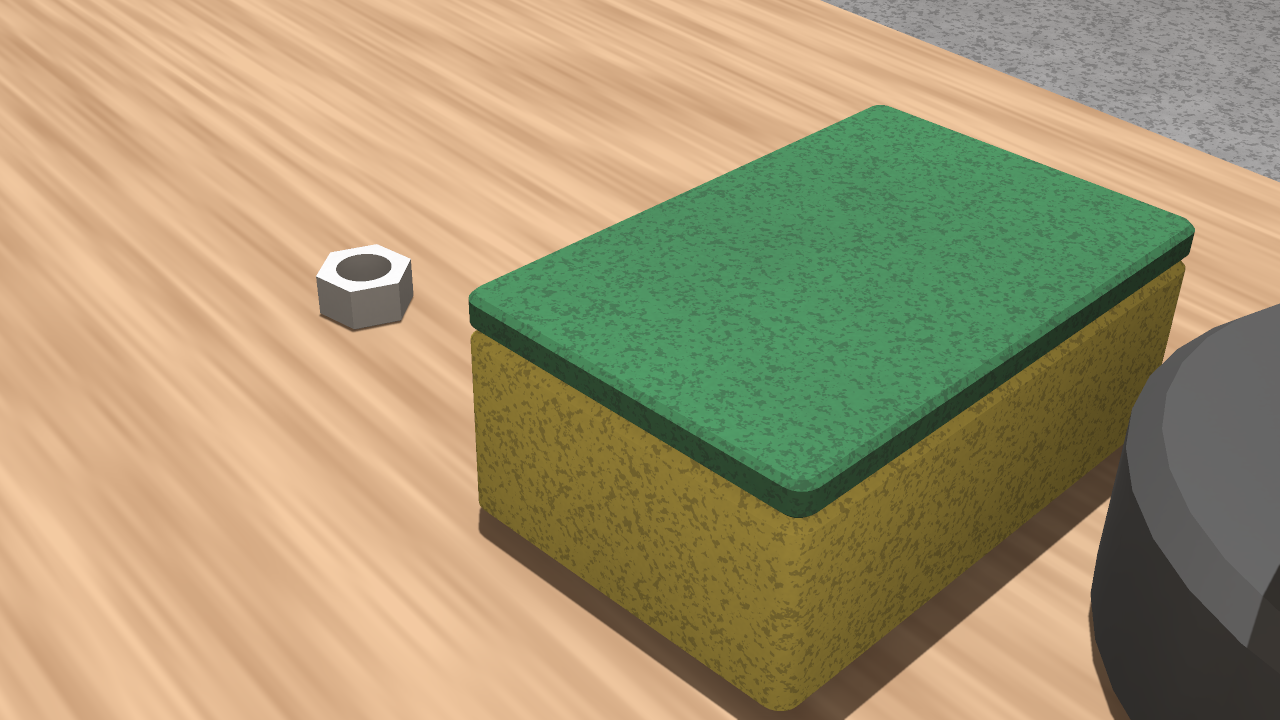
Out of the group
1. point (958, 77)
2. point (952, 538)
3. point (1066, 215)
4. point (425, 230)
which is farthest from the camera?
point (958, 77)

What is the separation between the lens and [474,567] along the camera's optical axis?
23.4 centimetres

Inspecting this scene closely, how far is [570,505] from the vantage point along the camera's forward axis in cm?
22.3

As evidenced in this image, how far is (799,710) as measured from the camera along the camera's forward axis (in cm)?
21.0

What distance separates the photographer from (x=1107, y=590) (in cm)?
21.2

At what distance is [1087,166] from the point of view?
354mm

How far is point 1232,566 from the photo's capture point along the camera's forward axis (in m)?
0.184

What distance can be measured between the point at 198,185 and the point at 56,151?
0.130ft

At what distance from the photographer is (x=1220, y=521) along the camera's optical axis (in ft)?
0.626

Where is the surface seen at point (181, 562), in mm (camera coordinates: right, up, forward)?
(-70, -31, 233)

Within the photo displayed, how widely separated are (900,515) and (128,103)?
245 millimetres

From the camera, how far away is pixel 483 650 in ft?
0.718

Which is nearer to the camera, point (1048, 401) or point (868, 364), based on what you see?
point (868, 364)

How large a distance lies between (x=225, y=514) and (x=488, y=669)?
5.6cm

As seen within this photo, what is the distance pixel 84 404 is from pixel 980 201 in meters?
0.158

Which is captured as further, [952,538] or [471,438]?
[471,438]

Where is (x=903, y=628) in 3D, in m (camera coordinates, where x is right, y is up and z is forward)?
(0.039, -0.039, 0.224)
